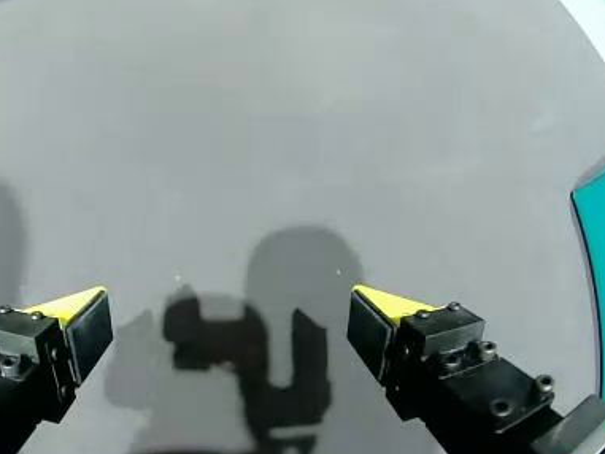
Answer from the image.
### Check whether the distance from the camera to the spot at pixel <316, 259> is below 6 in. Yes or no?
no

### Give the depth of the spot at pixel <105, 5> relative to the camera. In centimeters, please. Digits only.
23.8

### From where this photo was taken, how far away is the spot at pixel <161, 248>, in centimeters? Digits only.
19.8

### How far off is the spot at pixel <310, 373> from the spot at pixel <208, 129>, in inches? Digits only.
7.0

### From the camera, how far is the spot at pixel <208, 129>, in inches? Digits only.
8.7

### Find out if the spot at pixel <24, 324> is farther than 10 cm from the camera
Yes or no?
no

